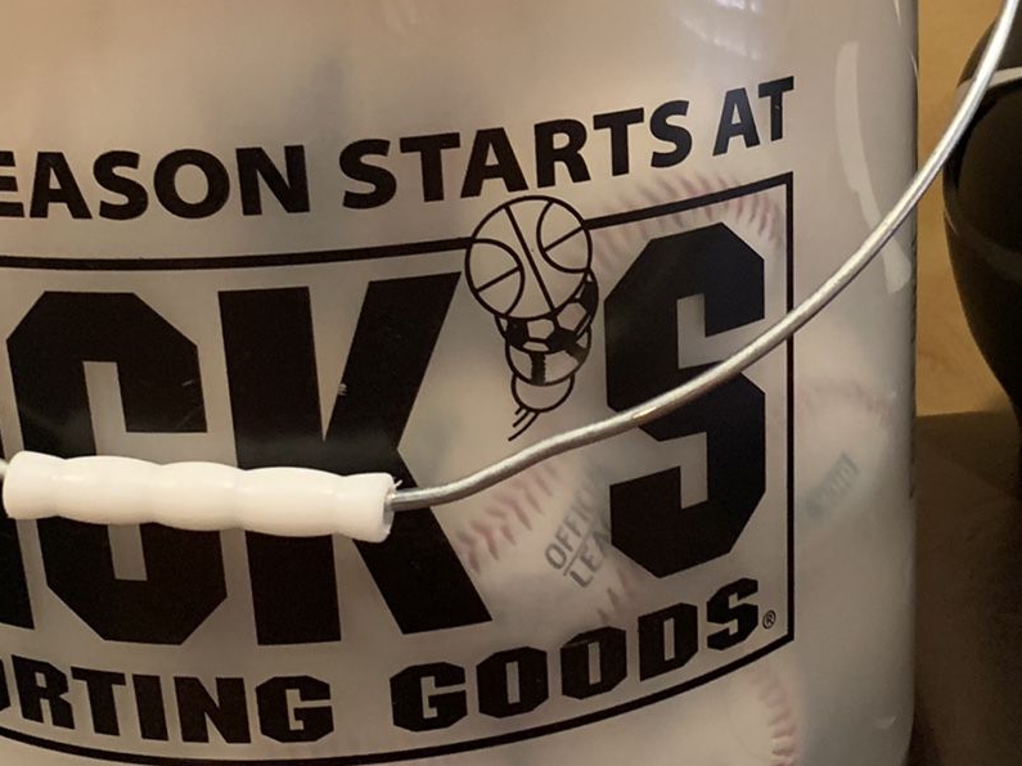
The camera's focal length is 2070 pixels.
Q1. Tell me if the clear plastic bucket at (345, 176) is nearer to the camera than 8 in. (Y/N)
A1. N

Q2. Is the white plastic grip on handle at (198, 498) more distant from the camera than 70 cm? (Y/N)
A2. N

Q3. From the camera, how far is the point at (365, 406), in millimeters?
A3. 456 mm.

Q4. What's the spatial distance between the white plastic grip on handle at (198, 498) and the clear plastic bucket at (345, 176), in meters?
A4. 0.074 m

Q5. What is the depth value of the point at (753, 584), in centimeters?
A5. It's 50.9 cm away.

